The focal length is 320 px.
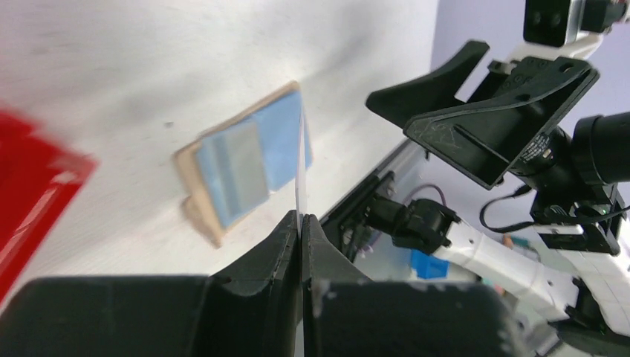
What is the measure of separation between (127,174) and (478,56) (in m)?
0.311

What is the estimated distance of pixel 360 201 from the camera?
1.830ft

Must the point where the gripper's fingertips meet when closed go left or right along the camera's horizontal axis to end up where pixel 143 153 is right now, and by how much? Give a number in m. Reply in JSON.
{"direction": "left", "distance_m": 0.122}

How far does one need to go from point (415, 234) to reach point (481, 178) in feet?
0.983

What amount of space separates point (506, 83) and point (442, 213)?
29.9cm

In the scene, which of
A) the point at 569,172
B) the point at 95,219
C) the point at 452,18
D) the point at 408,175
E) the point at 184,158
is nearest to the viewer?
the point at 95,219

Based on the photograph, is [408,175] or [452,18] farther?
[408,175]

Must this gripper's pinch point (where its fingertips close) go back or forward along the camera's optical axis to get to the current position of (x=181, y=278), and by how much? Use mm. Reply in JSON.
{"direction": "back", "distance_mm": 116}

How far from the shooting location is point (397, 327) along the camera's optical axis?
0.030 m

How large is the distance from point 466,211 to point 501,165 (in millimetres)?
651

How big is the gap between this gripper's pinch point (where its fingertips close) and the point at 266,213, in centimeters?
23.4

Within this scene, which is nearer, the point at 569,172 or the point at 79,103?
the point at 79,103

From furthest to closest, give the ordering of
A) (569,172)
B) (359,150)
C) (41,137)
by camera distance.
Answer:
(359,150), (569,172), (41,137)

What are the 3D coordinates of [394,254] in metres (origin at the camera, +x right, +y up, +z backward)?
(0.203, -0.181, -0.806)

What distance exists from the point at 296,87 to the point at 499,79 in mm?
197

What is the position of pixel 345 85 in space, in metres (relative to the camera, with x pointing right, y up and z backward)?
(0.042, 0.128, -0.423)

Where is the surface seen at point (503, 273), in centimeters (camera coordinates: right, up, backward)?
(28.5, -13.6, -47.8)

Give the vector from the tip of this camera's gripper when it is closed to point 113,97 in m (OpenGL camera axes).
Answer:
(-0.128, 0.074, -0.062)

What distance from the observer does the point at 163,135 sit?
248mm

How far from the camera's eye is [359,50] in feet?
1.399

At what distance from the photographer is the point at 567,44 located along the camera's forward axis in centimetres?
25.0

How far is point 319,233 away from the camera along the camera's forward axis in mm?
114

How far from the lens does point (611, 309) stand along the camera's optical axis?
1.284 ft

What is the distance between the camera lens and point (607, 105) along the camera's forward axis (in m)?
0.552

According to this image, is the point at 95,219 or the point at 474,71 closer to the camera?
the point at 95,219

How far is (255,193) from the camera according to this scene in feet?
1.113

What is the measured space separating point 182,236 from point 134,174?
0.254 feet
